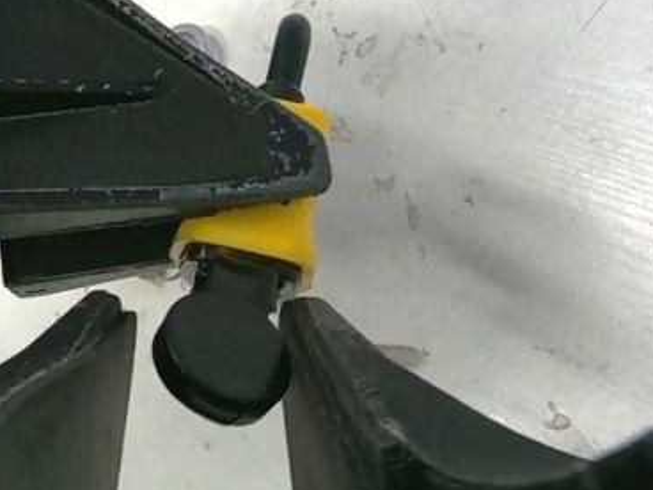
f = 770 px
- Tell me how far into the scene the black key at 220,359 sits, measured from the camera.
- 12.8 centimeters
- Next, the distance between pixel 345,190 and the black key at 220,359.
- 16.1 centimeters
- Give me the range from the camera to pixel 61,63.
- 14.3 centimeters
